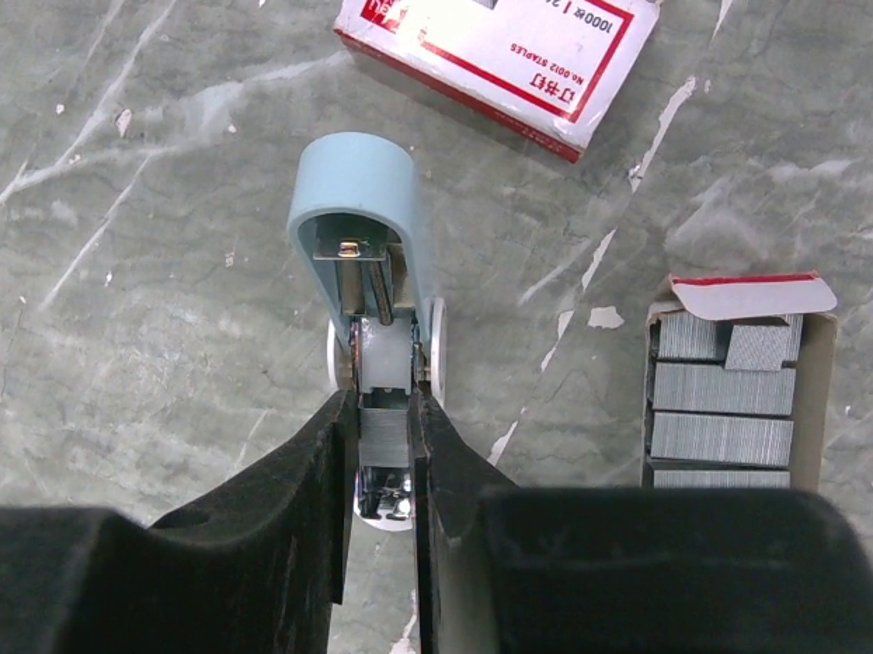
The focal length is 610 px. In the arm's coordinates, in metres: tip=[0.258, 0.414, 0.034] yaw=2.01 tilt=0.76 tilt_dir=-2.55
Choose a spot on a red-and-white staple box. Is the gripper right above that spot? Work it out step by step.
Red-and-white staple box: at (498, 58)
Where the gripper would land: (386, 408)
Gap right in the image: about 0.027 m
Gap up in the image: about 0.083 m
Image right, in the arm's axes = (cos(yaw), sin(yaw)) = (cos(2.01), sin(2.01)) = (-0.425, 0.905)
Image up, in the arm's axes = (-sin(yaw), cos(yaw)) = (-0.905, -0.425)
Move = gap right * image right + gap up * image up = 0.027 * (-0.425, 0.905) + 0.083 * (-0.905, -0.425) = (-0.087, -0.011) m
New position = tip + move = (0.258, 0.414) + (-0.087, -0.011) = (0.171, 0.403) m
Distance to move = sqrt((-0.087)^2 + (-0.011)^2) = 0.088 m
Lined up (within 0.02 m)? 0.088 >= 0.02, so no
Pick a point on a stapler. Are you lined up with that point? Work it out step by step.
Stapler: at (364, 281)
Where the gripper would land: (386, 408)
Gap right in the image: about 0.001 m
Gap up in the image: about 0.032 m
Image right, in the arm's axes = (cos(yaw), sin(yaw)) = (cos(2.01), sin(2.01)) = (-0.425, 0.905)
Image up, in the arm's axes = (-sin(yaw), cos(yaw)) = (-0.905, -0.425)
Move = gap right * image right + gap up * image up = 0.001 * (-0.425, 0.905) + 0.032 * (-0.905, -0.425) = (-0.029, -0.013) m
New position = tip + move = (0.258, 0.414) + (-0.029, -0.013) = (0.229, 0.401) m
Distance to move = sqrt((-0.029)^2 + (-0.013)^2) = 0.032 m
Lined up (within 0.02 m)? 0.032 >= 0.02, so no
